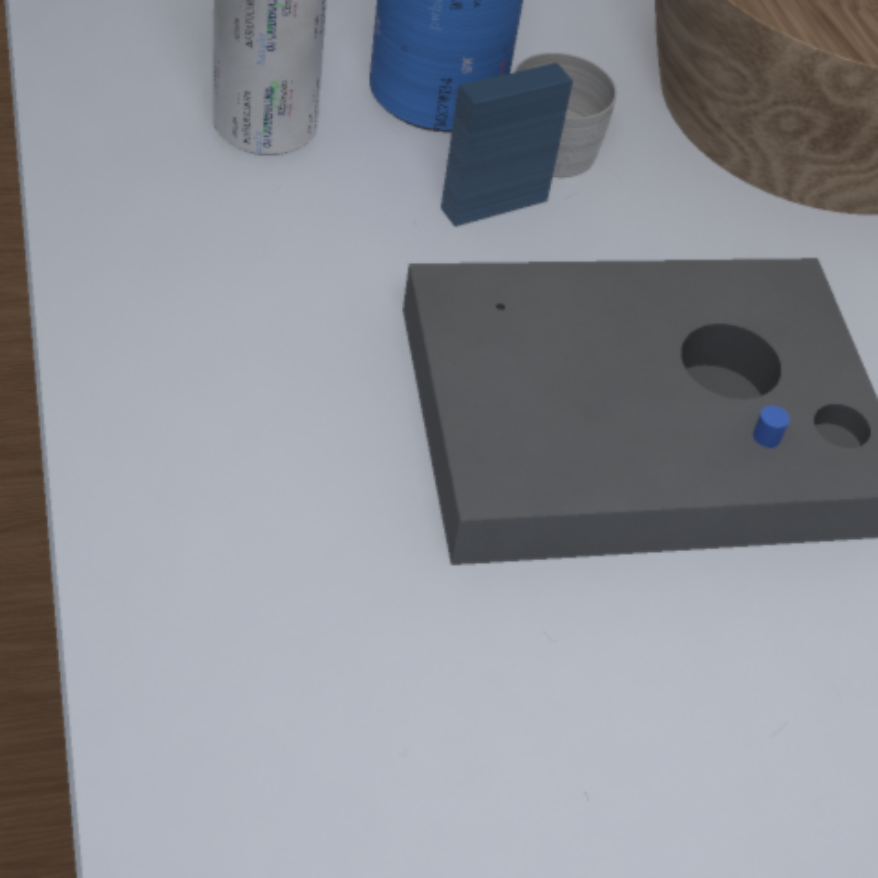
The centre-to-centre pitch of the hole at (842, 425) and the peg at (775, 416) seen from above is 3.8 cm.
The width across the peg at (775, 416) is 1.3 cm.
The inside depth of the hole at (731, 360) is 2.8 cm.
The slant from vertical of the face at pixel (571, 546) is 0 degrees.
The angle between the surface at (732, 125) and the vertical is 15 degrees.
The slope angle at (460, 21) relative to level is 90 degrees.
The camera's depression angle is 49 degrees.
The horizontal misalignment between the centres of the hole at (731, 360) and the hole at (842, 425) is 5.8 cm.
